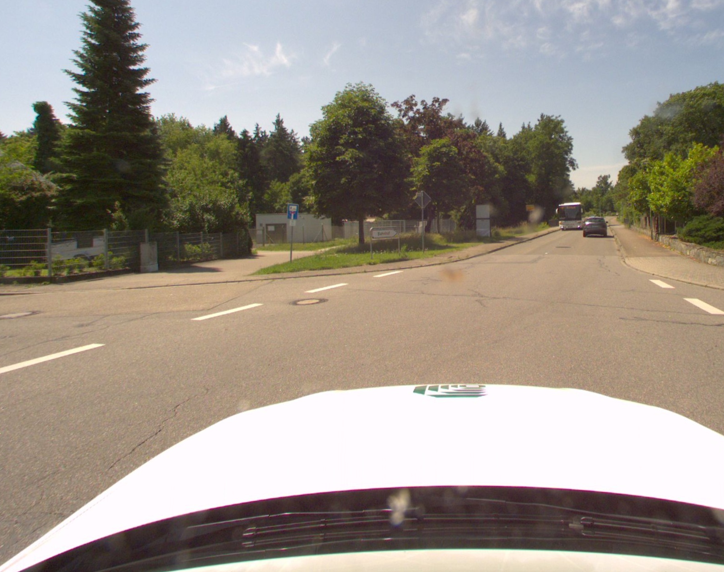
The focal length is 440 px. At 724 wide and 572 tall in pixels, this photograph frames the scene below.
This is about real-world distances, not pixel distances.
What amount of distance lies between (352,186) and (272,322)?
56.4ft

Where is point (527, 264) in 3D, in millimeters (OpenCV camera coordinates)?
(5637, -668, 14337)

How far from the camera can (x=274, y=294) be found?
10.6 m

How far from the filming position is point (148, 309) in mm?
9708

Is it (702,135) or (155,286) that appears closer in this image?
(155,286)

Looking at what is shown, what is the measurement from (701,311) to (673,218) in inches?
590

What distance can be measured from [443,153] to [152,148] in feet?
52.9

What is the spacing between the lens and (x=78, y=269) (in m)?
16.6

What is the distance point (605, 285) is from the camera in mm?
9379

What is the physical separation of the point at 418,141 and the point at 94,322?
2826 cm

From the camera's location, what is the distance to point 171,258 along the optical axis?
72.2 feet

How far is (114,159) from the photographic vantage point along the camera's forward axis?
21.1 metres

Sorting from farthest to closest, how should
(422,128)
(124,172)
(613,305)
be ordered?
(422,128) → (124,172) → (613,305)

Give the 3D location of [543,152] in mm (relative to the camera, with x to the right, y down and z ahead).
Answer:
(28747, -20531, 64273)

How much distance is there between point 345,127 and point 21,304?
1644 cm

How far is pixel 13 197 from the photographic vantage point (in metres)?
20.7

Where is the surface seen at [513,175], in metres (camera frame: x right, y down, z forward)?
(23.89, -17.01, 65.27)

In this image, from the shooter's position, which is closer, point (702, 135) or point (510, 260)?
point (510, 260)

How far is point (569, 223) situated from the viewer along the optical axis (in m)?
47.5

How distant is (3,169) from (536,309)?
22142 millimetres

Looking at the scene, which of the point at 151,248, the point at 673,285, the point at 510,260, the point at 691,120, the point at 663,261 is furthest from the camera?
the point at 691,120

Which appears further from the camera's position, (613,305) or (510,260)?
(510,260)

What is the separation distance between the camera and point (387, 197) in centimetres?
2517
